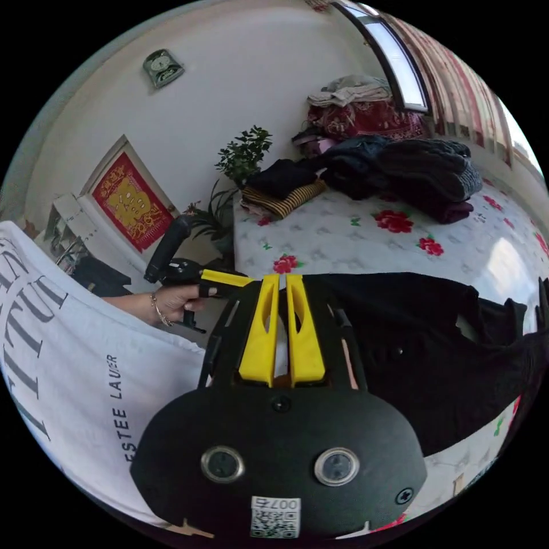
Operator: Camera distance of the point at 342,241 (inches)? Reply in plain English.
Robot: Looking through the camera, the point at 342,241 is about 28in away.
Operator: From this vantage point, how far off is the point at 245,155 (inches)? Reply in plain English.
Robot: The camera sees the point at 245,155 at a depth of 47in.
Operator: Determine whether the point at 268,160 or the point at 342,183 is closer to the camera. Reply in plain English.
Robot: Of the point at 268,160 and the point at 342,183, the lower depth value goes to the point at 342,183.
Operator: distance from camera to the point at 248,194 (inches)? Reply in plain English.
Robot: The z-distance from the camera to the point at 248,194 is 43in.
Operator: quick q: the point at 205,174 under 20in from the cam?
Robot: Nope.
